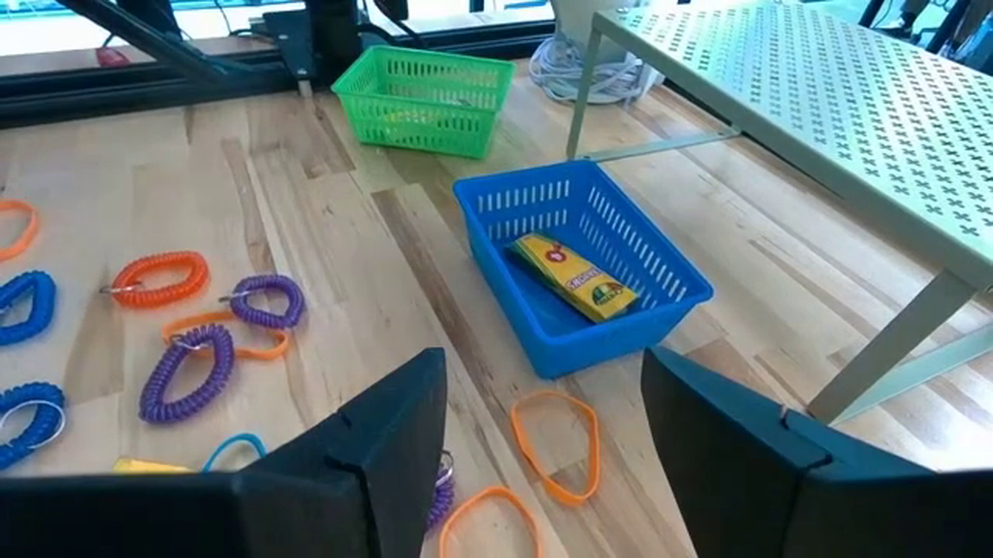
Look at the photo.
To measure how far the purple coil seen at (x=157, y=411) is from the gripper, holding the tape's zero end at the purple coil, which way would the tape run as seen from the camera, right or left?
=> right
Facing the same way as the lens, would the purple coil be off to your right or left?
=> left
